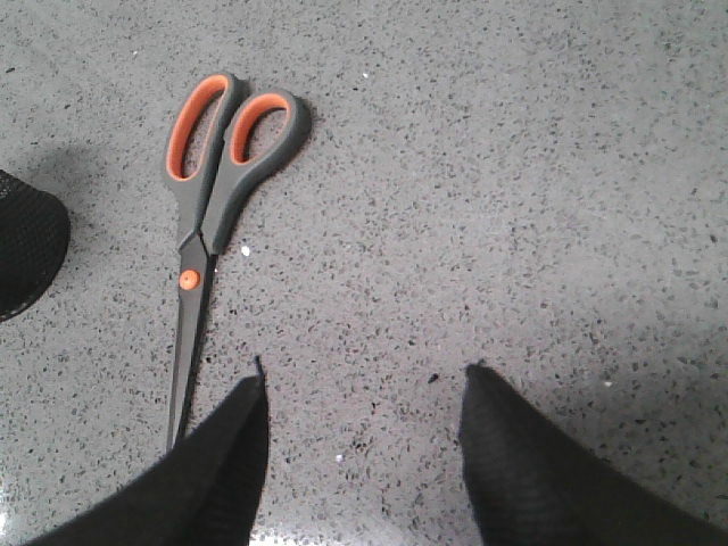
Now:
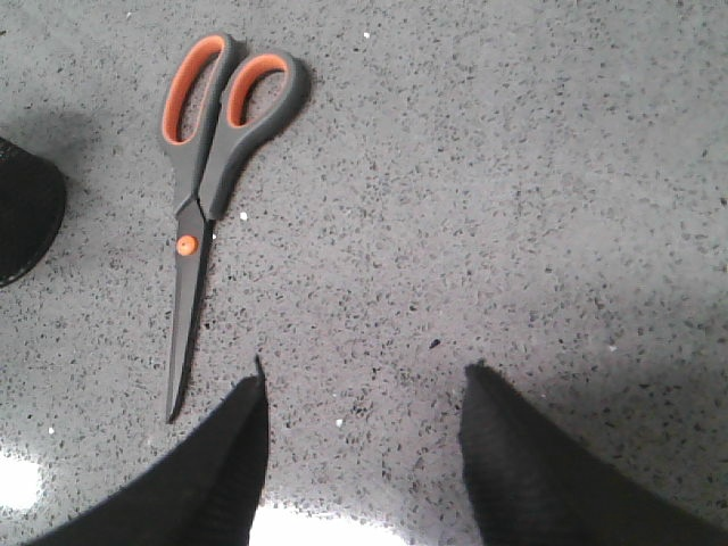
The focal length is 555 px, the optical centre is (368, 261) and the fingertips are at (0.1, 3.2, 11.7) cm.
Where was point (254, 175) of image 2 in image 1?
[256, 210]
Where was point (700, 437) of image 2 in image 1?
[695, 473]
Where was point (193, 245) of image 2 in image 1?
[196, 279]
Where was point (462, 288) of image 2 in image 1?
[460, 322]
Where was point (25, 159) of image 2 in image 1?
[30, 194]
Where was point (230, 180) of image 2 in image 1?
[232, 215]
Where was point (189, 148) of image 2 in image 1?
[193, 184]
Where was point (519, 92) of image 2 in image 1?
[513, 131]
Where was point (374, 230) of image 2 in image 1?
[373, 264]
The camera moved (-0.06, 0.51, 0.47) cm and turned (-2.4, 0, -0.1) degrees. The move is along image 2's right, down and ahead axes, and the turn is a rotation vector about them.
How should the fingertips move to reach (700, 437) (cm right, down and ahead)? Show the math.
Match in image 1: (695, 473)
Lens distortion: small
Without the rotation = (695, 473) rotated by (2.4, 0, 0.1) degrees = (690, 447)
Parallax in x = 690 − 700 = -10 px
Pixels from centre = 690 − 368 = 322 px
Depth = (focal length × move right − pixels from centre × move ahead) / parallax = (555 × (-0.06) − 322 × 0.47) / (-10) = (-33.3 − 151.34) / (-10) = -184.64 / (-10) = 18.5 cm
Right of the camera = (x − centre x) × depth / focal length = (700 − 368) × 18.5 / 555 = 11.1 cm
Down from the camera = (y − centre y) × depth / focal length = (437 − 261) × 18.5 / 555 = 5.9 cm
From the fingertips = (right, down, depth) − fingertips = (11.1, 5.9, 18.5) − (0.1, 3.2, 11.7) = (11.0, 2.7, 6.8) cm
Would closing now pinch that exact spot? no
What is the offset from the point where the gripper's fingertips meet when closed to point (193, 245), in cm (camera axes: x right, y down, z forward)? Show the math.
Match in image 1: (196, 279)
Lens distortion: small, but the parallax is too slight for a reliable depth
Estimated depth ≈ 26.3 cm
Right of the camera = (x − centre x) × depth / focal length = (193 − 368) × 26.3 / 555 = -8.3 cm
Down from the camera = (y − centre y) × depth / focal length = (245 − 261) × 26.3 / 555 = -0.8 cm
From the fingertips = (right, down, depth) − fingertips = (-8.3, -0.8, 26.3) − (0.1, 3.2, 11.7) = (-8.4, -4.0, 14.6) cm
Would closing now pinch that exact spot? no
